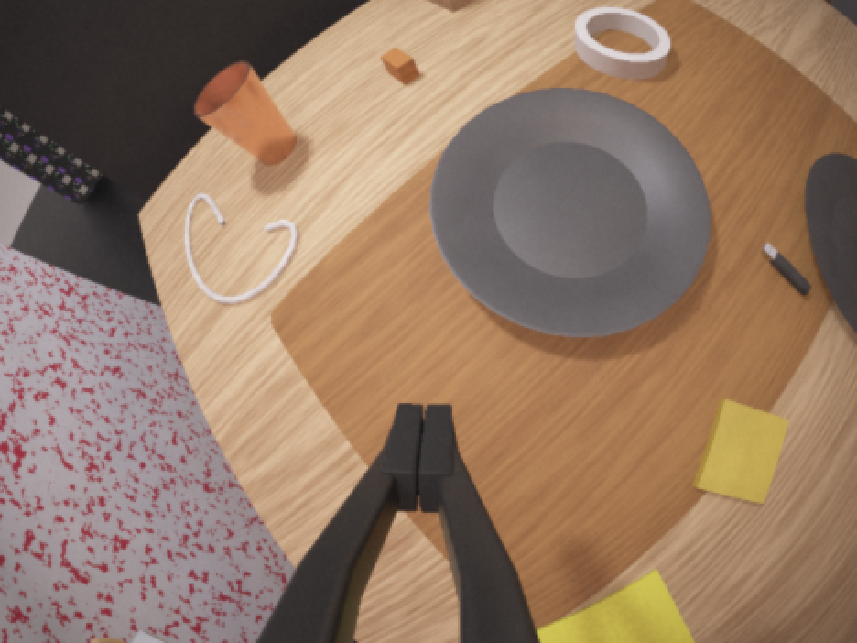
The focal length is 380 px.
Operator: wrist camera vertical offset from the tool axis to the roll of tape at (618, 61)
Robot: 0.206 m up
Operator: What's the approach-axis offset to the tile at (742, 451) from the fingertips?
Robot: about 0.056 m
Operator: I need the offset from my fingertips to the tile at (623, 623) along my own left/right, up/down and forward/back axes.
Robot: 0.131 m to the right, 0.199 m down, 0.011 m forward
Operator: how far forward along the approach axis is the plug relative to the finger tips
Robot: about 0.109 m
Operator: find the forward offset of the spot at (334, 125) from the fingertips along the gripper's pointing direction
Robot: about 0.284 m
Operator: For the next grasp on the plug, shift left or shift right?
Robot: right
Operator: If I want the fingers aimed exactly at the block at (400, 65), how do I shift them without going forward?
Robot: 0.042 m to the left, 0.204 m up
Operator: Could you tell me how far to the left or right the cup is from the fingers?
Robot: 0.173 m to the left
